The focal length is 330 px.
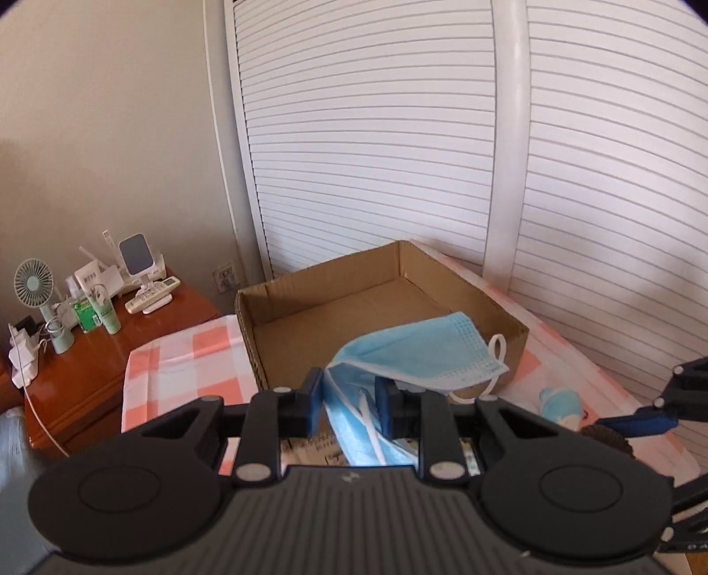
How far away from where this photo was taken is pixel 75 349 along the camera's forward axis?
508mm

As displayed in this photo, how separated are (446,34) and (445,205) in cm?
30.3

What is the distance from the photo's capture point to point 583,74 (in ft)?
0.859

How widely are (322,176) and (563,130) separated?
1.740 ft

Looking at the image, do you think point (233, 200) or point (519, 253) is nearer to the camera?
point (519, 253)

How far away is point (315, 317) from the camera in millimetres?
445

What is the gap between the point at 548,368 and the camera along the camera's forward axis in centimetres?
33.7

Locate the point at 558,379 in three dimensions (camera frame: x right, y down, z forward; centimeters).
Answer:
(24.3, 9.7, 32.2)

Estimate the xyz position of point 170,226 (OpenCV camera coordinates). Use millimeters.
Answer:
(-521, -201, 841)

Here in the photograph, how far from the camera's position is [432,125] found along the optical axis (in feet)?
1.605

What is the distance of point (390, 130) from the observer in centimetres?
55.0

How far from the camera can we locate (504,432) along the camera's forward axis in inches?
2.67

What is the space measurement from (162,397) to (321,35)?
0.700 m

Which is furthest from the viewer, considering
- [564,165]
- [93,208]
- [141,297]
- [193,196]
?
[193,196]

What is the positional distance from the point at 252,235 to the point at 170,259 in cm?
28.7

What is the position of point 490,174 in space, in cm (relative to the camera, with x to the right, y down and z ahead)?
(22.4, -19.3, 46.7)

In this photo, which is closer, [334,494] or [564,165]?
[334,494]

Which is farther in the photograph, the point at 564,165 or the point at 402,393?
the point at 564,165

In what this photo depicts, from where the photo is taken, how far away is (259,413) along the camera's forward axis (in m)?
0.084

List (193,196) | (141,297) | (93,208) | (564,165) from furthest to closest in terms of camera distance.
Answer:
(193,196) > (93,208) > (141,297) > (564,165)

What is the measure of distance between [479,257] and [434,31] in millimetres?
400

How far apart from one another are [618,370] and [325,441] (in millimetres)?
501

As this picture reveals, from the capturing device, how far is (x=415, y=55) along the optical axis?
0.433 meters
